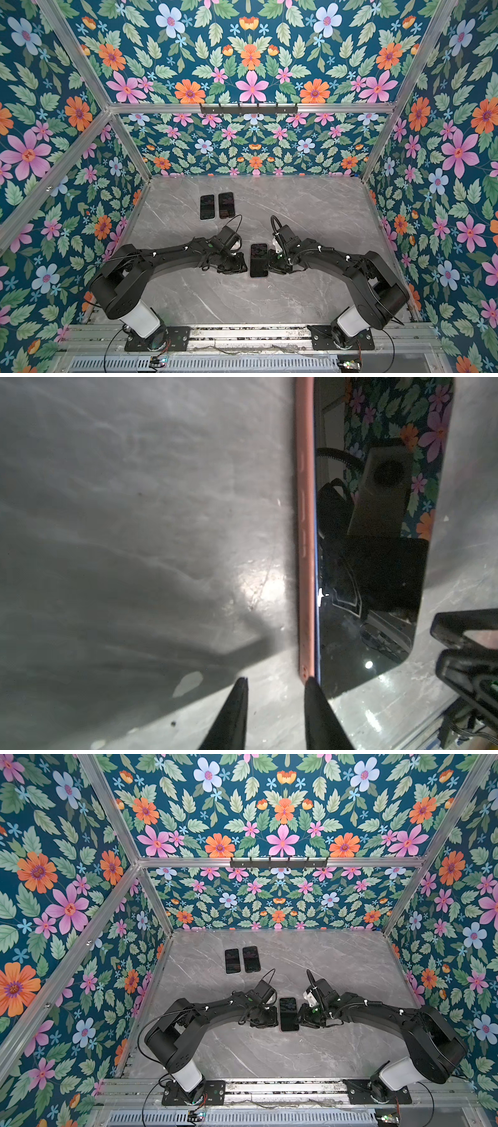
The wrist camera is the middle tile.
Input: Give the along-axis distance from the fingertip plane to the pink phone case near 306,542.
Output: 2cm more.
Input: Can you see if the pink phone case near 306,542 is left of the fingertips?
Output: no
